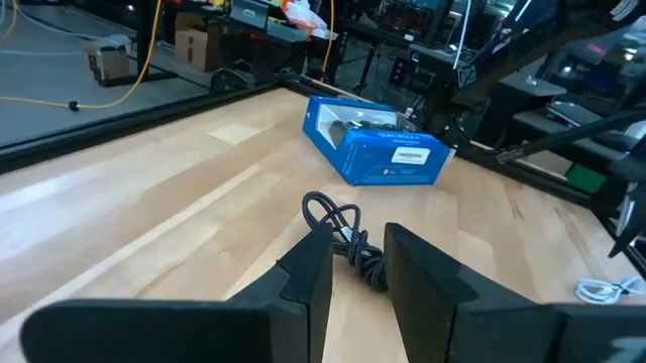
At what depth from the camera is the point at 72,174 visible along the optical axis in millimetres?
328

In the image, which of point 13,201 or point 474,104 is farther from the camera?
point 474,104

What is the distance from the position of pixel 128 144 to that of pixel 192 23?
3648 mm

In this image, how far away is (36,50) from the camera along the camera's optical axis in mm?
2834

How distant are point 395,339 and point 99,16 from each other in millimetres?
5556

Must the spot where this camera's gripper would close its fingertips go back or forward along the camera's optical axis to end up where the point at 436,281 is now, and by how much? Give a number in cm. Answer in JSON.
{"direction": "back", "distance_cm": 4.2}

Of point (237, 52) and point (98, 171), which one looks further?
point (237, 52)

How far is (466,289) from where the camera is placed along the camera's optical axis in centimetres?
6.4

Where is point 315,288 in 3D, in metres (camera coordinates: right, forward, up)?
(-0.002, 0.068, -0.022)

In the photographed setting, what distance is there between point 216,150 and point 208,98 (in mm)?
166

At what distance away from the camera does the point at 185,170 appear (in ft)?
1.270

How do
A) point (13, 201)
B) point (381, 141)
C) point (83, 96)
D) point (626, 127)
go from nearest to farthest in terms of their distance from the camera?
1. point (13, 201)
2. point (381, 141)
3. point (626, 127)
4. point (83, 96)

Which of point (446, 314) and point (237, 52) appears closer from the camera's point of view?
point (446, 314)

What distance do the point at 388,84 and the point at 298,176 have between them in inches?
144.55

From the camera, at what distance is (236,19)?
1965 mm

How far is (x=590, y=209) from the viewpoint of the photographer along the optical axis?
0.669m

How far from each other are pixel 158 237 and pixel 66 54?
368.9cm

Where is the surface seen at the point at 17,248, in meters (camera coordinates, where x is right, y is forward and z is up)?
(-0.234, 0.245, -0.049)

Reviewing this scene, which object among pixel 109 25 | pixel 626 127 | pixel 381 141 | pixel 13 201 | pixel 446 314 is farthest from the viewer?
pixel 109 25

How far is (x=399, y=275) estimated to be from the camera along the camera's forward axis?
0.287 feet

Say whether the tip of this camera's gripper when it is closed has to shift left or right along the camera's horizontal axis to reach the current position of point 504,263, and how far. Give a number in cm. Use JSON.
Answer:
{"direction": "right", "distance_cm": 21.5}

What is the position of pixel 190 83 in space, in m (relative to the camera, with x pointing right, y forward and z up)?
(-1.339, 3.205, 0.998)

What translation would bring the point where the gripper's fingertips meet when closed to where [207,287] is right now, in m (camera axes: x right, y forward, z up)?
(-0.106, 0.152, -0.064)

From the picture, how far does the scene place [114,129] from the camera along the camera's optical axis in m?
0.398

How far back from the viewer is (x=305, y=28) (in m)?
2.135

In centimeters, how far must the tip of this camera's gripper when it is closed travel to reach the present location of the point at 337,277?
21.3

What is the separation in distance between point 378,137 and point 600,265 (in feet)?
1.251
